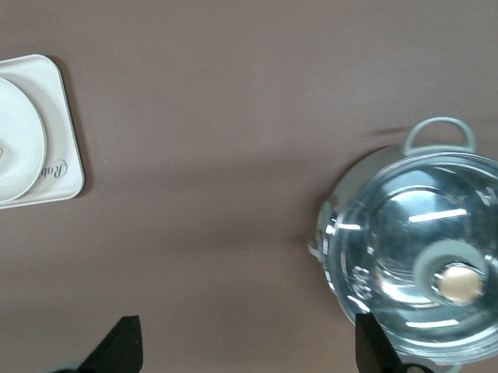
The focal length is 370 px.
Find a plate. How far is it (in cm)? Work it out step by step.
Position in the image: (4, 116)
Opposite edges: (7, 81), (7, 200)
Size in pixels = 200 - 81 = 119 px
True size ~ 18.8 cm
Distance = focal length * true size / size in pixels = 370 * 18.8 / 119 = 58.5 cm
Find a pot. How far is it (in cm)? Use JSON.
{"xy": [438, 242], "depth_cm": 36.4}
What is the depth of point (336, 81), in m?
0.50
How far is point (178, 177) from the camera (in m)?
0.55
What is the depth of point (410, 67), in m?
0.48
